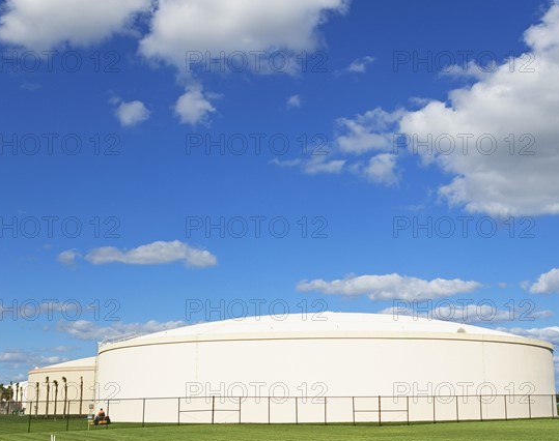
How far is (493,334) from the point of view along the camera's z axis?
242ft

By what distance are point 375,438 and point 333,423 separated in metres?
19.4

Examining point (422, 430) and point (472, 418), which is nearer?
point (422, 430)

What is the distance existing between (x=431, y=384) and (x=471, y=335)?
6.32 metres

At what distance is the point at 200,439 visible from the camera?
140ft

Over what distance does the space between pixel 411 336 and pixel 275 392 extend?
42.1 ft

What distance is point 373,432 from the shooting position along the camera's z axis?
49.2 metres

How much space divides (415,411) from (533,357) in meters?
17.9

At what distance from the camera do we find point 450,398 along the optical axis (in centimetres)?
6754

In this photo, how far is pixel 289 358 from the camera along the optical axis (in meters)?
67.0

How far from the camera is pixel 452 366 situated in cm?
6926

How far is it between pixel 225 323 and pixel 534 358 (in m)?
31.1

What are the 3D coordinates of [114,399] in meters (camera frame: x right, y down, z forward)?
(-15.50, 16.83, 73.49)

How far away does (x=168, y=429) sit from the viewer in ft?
178

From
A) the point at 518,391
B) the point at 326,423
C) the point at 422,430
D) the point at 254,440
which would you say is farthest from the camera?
the point at 518,391

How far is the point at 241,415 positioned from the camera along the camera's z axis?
212ft

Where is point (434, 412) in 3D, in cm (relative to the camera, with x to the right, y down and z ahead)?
(1289, 1606, 6494)

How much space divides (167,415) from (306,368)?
13.0m

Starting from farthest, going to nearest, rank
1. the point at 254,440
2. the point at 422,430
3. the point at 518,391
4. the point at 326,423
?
the point at 518,391 → the point at 326,423 → the point at 422,430 → the point at 254,440

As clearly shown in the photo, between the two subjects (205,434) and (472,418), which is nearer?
(205,434)

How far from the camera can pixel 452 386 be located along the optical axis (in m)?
68.6

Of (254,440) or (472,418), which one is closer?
(254,440)

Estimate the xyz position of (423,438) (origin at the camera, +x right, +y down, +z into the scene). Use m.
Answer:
(7.76, 11.75, 41.91)
